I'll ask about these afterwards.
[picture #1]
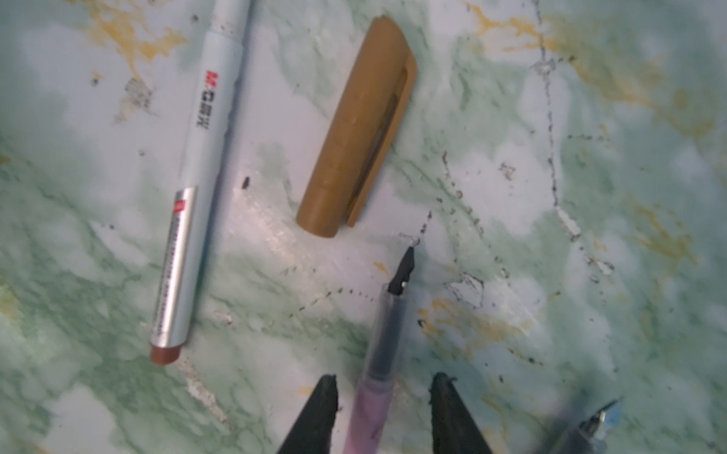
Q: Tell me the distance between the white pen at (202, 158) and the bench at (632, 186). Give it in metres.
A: 0.127
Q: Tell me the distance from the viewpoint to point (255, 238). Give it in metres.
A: 0.105
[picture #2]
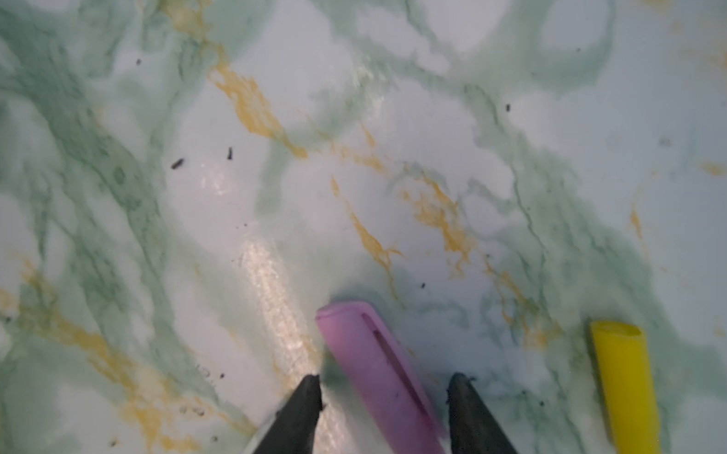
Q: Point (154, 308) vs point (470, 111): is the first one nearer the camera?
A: No.
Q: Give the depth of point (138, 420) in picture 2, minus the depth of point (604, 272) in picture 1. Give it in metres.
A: 0.027
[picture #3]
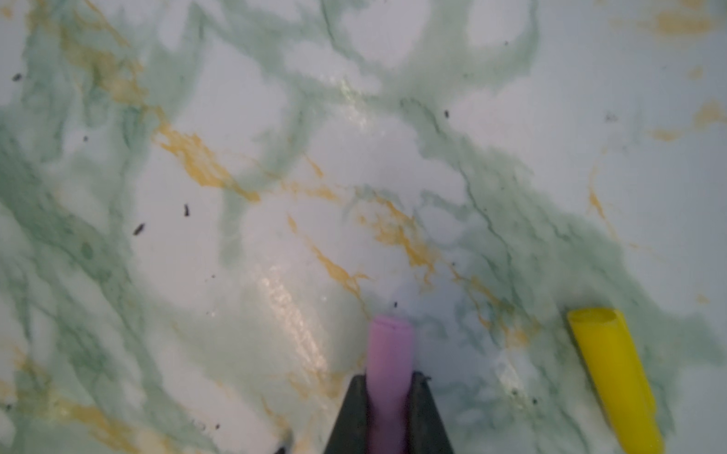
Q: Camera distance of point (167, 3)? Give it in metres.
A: 0.094
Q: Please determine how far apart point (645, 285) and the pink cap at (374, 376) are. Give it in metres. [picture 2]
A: 0.084
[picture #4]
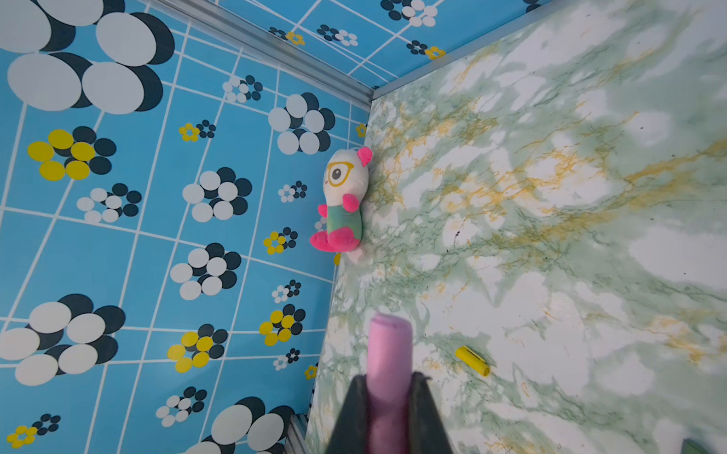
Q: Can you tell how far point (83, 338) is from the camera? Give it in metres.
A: 0.547
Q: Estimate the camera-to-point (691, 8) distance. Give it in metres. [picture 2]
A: 0.076
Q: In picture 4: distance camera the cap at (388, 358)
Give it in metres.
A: 0.085
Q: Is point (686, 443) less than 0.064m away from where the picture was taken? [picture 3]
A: No.
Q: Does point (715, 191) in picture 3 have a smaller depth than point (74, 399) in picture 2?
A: Yes.
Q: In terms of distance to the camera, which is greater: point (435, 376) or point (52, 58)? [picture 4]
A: point (52, 58)
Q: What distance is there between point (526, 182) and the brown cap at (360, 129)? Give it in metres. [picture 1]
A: 0.051
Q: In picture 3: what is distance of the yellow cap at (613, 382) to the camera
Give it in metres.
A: 0.081
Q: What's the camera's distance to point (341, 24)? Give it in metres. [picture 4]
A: 0.525
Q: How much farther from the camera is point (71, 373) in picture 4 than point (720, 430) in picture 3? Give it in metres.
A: 0.459
